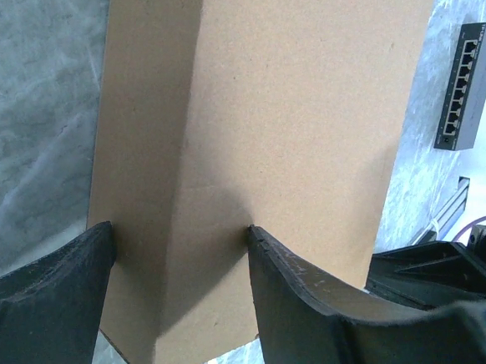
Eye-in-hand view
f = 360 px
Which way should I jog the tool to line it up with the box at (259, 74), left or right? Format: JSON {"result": "right"}
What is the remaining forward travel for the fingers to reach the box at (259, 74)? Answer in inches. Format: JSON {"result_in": 1.3}
